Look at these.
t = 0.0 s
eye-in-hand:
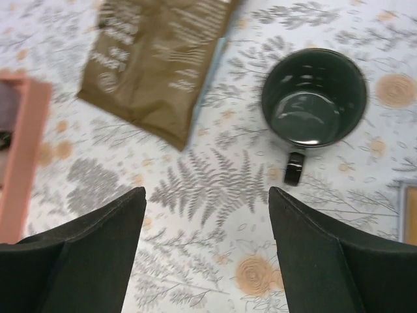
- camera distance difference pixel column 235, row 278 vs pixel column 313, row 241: 21.9 cm
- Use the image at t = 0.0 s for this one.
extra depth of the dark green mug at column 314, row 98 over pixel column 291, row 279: 18.7 cm
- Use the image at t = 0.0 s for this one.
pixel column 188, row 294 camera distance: 31.6 cm
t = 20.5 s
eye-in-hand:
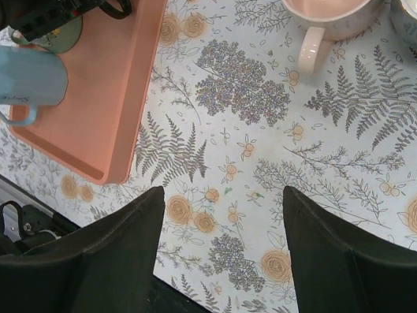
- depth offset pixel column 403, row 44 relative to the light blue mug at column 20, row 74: -13.4 cm
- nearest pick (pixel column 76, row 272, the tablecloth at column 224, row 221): pixel column 76, row 272
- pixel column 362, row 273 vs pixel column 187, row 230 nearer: pixel column 362, row 273
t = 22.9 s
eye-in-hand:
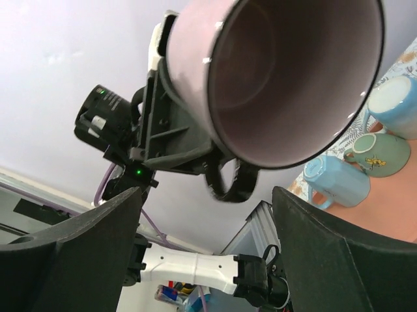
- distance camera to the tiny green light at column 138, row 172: 32.8 cm
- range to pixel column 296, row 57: 16.3 cm
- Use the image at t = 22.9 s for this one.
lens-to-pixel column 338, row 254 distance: 7.2 cm
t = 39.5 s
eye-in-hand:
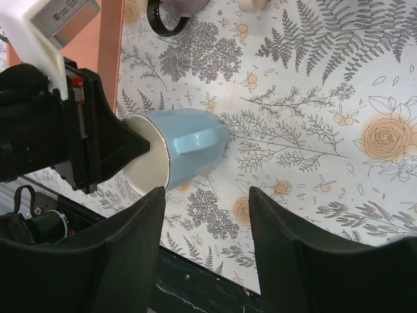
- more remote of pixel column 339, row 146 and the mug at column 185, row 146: pixel column 339, row 146
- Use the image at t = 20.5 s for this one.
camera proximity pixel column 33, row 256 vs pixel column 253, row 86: pixel column 33, row 256
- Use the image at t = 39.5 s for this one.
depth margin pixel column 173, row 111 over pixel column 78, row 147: 7.3 cm
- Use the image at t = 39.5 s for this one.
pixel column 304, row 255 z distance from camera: 6.3 cm
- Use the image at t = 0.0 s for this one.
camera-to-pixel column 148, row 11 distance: 31.8 cm
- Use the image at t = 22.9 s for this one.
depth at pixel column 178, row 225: 86.9 cm
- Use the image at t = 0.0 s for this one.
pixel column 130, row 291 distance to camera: 33.7 cm
